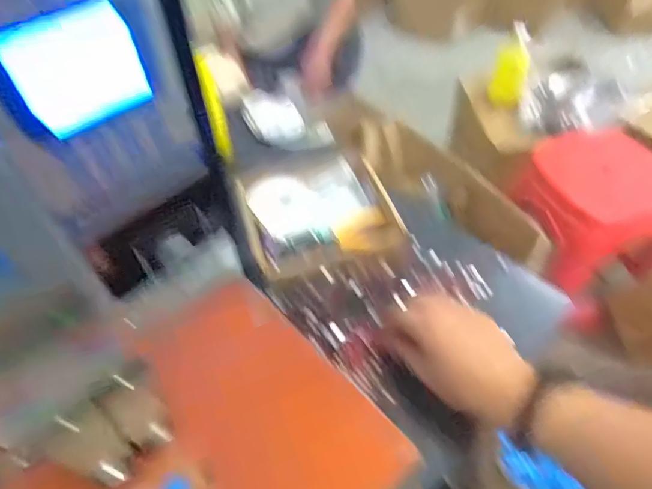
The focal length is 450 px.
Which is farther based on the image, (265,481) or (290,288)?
(290,288)

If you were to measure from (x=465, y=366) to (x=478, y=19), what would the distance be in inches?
98.60

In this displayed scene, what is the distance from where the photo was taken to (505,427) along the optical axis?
346 millimetres

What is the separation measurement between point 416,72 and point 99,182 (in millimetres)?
1776

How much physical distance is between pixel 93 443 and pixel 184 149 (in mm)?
200

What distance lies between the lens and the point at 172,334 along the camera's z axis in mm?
328

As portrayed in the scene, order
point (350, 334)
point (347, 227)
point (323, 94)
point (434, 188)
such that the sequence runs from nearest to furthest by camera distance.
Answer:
point (350, 334), point (347, 227), point (434, 188), point (323, 94)

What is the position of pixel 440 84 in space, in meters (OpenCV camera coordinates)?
(0.454, -0.635, 1.785)

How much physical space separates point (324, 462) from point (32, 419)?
21.4 cm

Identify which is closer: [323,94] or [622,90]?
[622,90]

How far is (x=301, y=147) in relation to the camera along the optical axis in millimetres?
666

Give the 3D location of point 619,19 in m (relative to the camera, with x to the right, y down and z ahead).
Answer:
(1.367, -1.046, 2.091)

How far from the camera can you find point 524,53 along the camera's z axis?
119.4 cm

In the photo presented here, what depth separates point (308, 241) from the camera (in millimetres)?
528

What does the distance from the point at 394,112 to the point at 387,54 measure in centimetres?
59.1

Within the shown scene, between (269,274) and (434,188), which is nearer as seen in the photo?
(269,274)

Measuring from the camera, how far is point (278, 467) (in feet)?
1.069

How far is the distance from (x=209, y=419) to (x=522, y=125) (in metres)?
1.098

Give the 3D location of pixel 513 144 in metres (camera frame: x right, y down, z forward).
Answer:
(0.483, -0.258, 1.158)

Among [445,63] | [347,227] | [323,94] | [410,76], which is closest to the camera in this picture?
[347,227]

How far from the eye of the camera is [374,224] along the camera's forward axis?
0.540 m

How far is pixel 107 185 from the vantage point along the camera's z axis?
0.292 m

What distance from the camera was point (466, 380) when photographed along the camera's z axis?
364 millimetres
